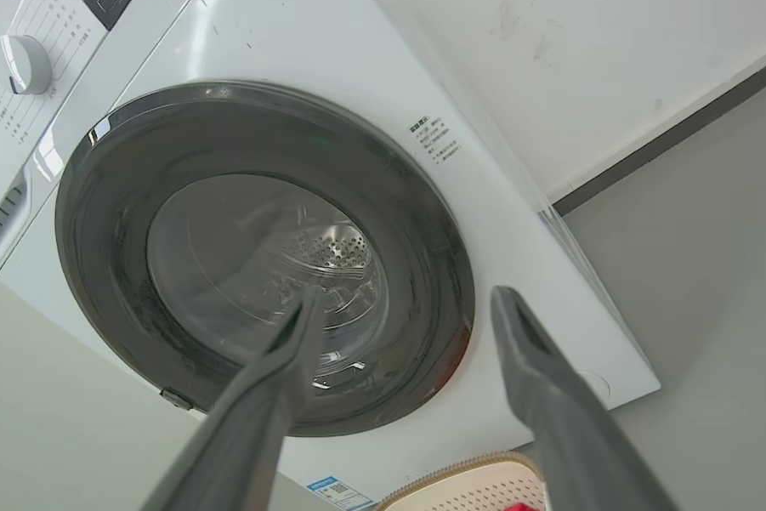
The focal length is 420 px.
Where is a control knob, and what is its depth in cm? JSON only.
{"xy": [25, 61], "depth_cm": 38.4}
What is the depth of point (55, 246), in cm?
50.7
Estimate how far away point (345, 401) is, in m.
0.592
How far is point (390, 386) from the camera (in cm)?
55.9
